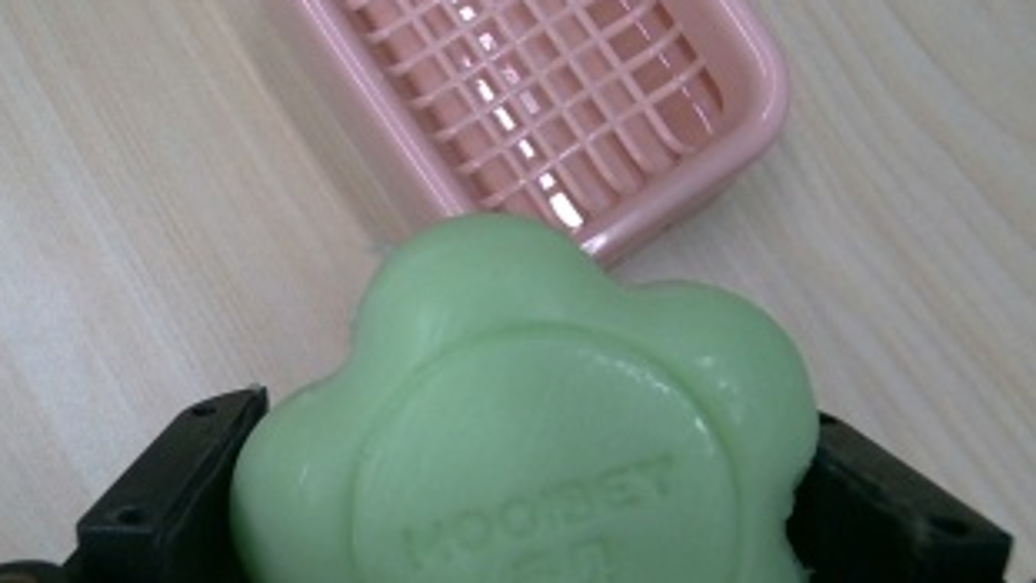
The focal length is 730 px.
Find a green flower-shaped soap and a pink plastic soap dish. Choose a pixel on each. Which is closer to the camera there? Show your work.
Green flower-shaped soap: at (514, 491), depth: about 6.6 cm
Pink plastic soap dish: at (567, 104), depth: about 17.5 cm
Comparison: 6.6 < 17.5
Closer: green flower-shaped soap
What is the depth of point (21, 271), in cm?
18.3
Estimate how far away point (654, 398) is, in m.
0.067
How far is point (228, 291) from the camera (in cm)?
18.4
